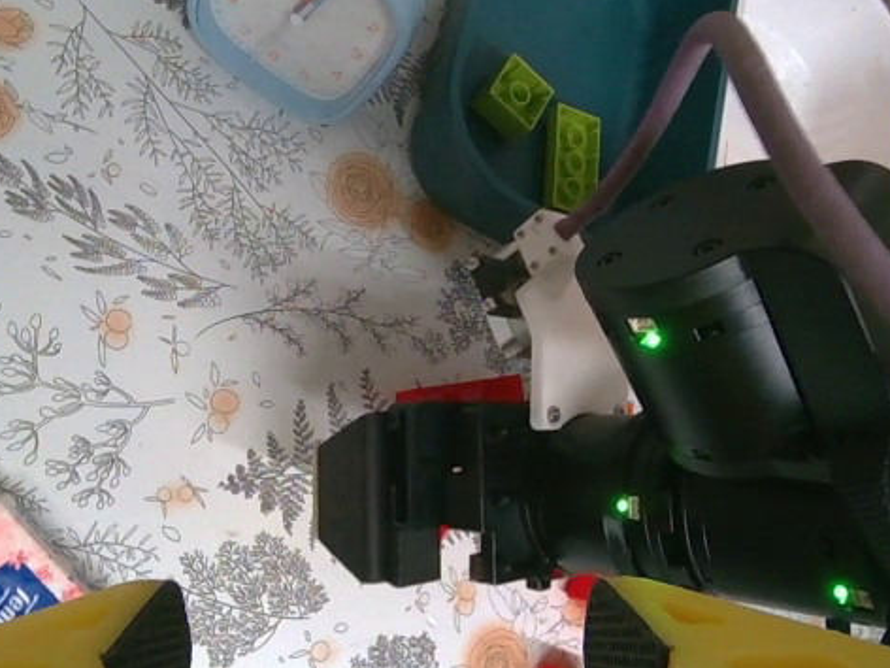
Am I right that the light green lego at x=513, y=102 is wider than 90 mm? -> no
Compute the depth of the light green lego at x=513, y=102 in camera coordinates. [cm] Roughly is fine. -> 39
